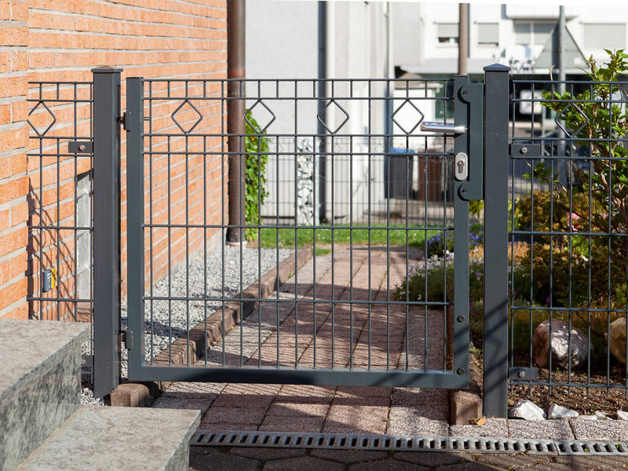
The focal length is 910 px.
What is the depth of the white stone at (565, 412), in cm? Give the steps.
Endpoints: (547, 413), (578, 414)
Physical span ≈ 16.7 cm
Span in pixels = √((578 − 547)² + (414 − 413)²) = 31 px
Distance = focal length × physical span / span in pixels = 910 × 16.7 / 31 = 490.2 cm
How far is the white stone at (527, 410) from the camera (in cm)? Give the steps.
Endpoints: (509, 410), (546, 415)
Physical span ≈ 20.1 cm
Span in pixels = √((546 − 509)² + (415 − 410)²) = 37 px
Distance = focal length × physical span / span in pixels = 910 × 20.1 / 37 = 494.4 cm
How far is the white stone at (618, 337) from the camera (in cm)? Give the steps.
Endpoints: (621, 317), (621, 362)
Physical span ≈ 28.6 cm
Span in pixels = 362 − 317 = 45 px
Distance = focal length × physical span / span in pixels = 910 × 28.6 / 45 = 578.4 cm
